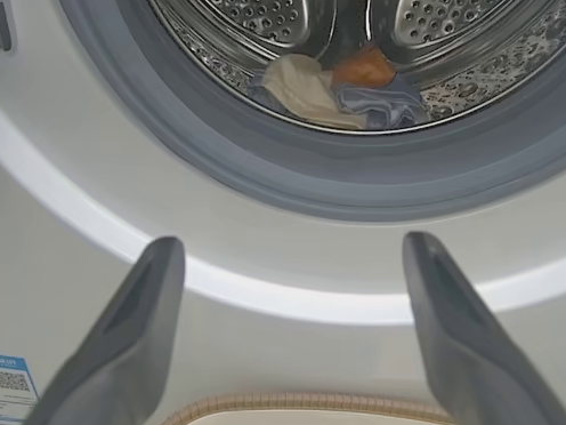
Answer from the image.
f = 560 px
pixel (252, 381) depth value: 40.5 cm
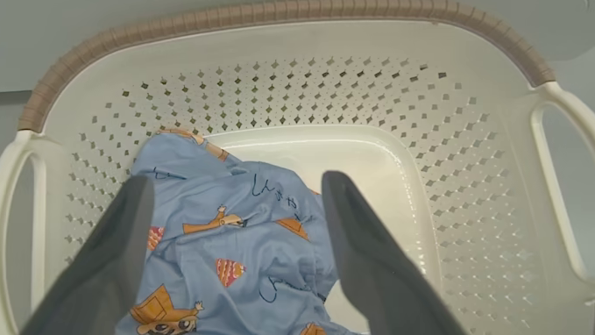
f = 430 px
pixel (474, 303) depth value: 27.8 cm
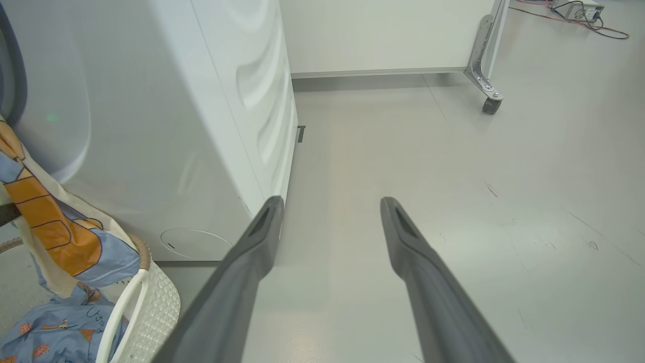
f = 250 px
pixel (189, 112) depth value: 19.9 cm
